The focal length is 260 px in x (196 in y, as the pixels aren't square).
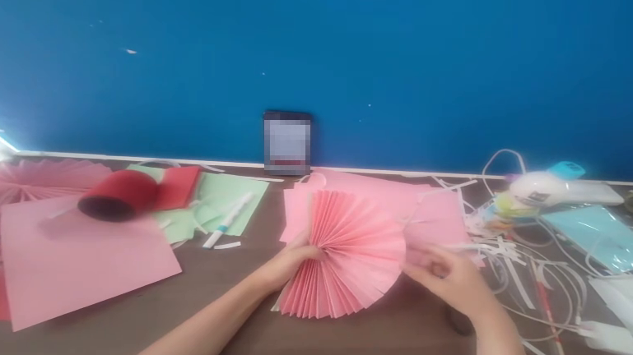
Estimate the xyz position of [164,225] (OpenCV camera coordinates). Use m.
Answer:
(-0.220, 0.094, 0.396)

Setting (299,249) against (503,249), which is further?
(503,249)

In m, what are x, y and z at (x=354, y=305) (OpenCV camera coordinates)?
(0.044, 0.196, 0.290)

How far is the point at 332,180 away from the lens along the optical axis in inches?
20.17

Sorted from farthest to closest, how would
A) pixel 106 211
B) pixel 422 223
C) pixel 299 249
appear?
pixel 422 223
pixel 106 211
pixel 299 249

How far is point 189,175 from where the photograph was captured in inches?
18.63

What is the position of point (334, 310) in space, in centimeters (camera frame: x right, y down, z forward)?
(2.1, 20.5, 29.2)

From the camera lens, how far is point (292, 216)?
44.0cm

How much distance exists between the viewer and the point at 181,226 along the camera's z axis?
0.399 meters

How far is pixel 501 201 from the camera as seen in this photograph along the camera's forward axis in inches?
14.26

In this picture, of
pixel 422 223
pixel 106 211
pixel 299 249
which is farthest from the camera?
pixel 422 223

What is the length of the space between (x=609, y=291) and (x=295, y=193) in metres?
0.522

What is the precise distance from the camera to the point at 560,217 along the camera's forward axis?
0.463m

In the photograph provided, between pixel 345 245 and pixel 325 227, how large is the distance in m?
0.040

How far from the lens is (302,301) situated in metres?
0.304

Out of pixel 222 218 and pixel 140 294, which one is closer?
pixel 140 294

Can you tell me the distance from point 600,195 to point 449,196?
33.6cm

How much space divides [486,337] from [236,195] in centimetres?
41.6

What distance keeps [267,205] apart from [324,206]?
0.137 m

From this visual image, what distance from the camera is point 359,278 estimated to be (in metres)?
0.317

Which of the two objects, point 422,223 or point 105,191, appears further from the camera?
point 422,223

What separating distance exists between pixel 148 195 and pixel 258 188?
16.4 centimetres

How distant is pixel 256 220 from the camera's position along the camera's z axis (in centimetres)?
43.1
